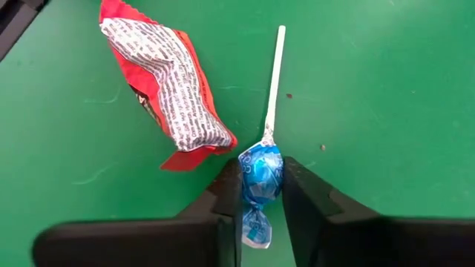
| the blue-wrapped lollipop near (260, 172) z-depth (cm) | 9.4 |
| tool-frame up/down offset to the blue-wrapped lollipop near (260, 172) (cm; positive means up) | 0.8 |
